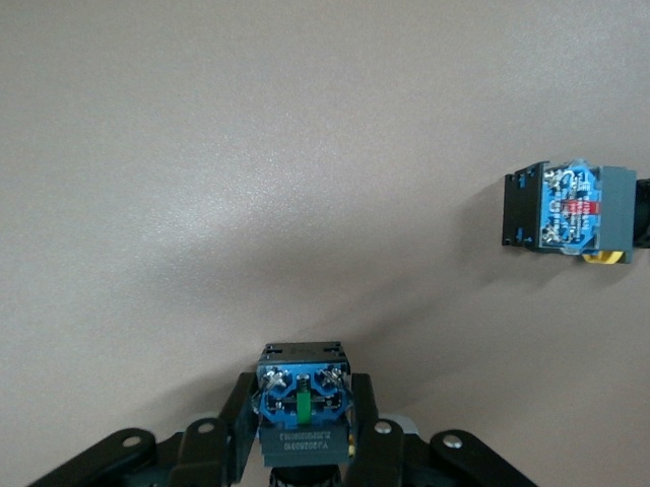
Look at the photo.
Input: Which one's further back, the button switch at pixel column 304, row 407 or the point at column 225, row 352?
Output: the point at column 225, row 352
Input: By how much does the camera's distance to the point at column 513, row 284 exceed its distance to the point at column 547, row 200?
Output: 2.7 cm
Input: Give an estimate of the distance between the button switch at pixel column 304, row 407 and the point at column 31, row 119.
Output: 15.4 cm
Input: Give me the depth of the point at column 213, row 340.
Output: 16.4 cm
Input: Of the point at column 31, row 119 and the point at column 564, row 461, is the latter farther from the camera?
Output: yes
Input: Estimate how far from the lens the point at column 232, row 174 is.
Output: 16.3 cm
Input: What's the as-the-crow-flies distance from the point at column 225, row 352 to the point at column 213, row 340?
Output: 0.7 cm
